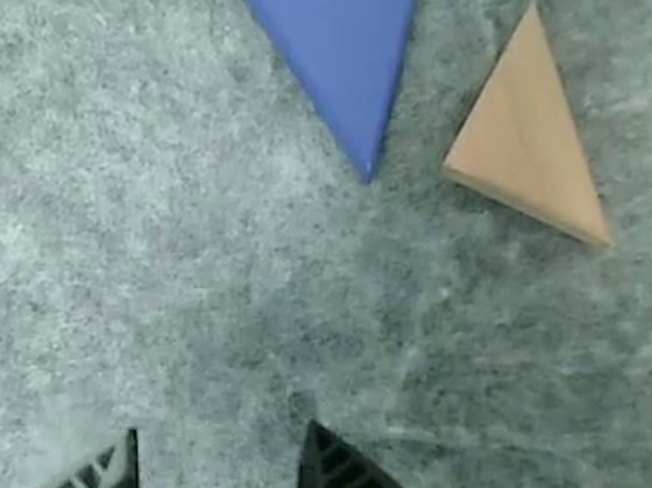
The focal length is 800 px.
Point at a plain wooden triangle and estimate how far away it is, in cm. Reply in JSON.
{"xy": [532, 137], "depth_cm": 14.3}
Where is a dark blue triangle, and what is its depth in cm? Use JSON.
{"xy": [338, 15], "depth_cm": 14.7}
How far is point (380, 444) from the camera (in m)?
0.152
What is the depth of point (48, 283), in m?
0.160
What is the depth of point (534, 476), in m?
0.148
